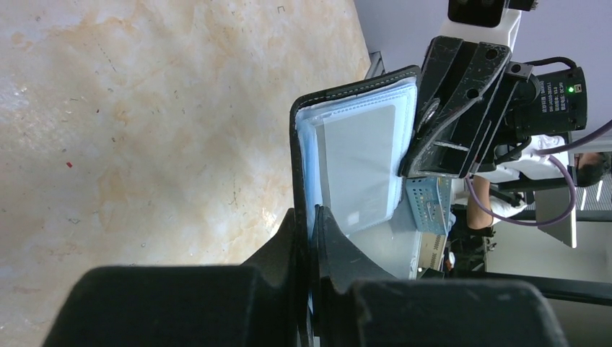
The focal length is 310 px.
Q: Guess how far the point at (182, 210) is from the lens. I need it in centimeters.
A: 24.1 centimeters
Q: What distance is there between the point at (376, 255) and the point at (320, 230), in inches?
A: 20.9 inches
